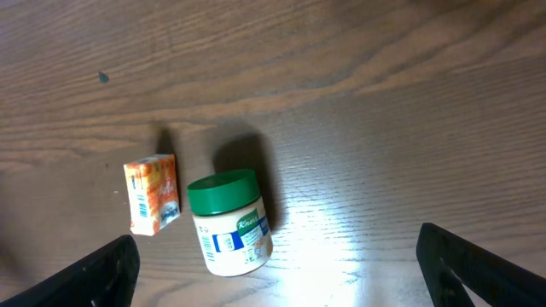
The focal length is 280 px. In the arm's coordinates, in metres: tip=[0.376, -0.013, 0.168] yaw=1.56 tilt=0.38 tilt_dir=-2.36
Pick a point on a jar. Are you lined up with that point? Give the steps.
Jar: at (226, 203)
Going straight down, the gripper lands at: (322, 160)
Gap right in the picture ≈ -0.072 m
Gap up in the picture ≈ -0.031 m
Picture right, in the arm's axes = (cos(yaw), sin(yaw)) = (cos(1.56), sin(1.56)) = (0.011, 1.000)
Picture up, in the arm's axes = (-sin(yaw), cos(yaw)) = (-1.000, 0.011)
Move = gap right * picture right + gap up * picture up = -0.072 * (0.011, 1.000) + (-0.031) * (-1.000, 0.011) = (0.030, -0.072) m
Target = tip + move = (0.376, -0.013) + (0.030, -0.072) = (0.406, -0.085) m
Length of the move = sqrt(0.030^2 + (-0.072)^2) = 0.078 m
Lined up (within 0.02 m)? 0.078 >= 0.02, so no
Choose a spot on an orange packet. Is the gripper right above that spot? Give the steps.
Orange packet: at (150, 173)
Going straight down, the gripper lands at: (322, 160)
Gap right in the picture ≈ -0.164 m
Gap up in the picture ≈ -0.017 m
Picture right, in the arm's axes = (cos(yaw), sin(yaw)) = (cos(1.56), sin(1.56)) = (0.011, 1.000)
Picture up, in the arm's axes = (-sin(yaw), cos(yaw)) = (-1.000, 0.011)
Move = gap right * picture right + gap up * picture up = -0.164 * (0.011, 1.000) + (-0.017) * (-1.000, 0.011) = (0.015, -0.164) m
Target = tip + move = (0.376, -0.013) + (0.015, -0.164) = (0.391, -0.177) m
Length of the move = sqrt(0.015^2 + (-0.164)^2) = 0.165 m
Lined up (within 0.02 m)? 0.165 >= 0.02, so no
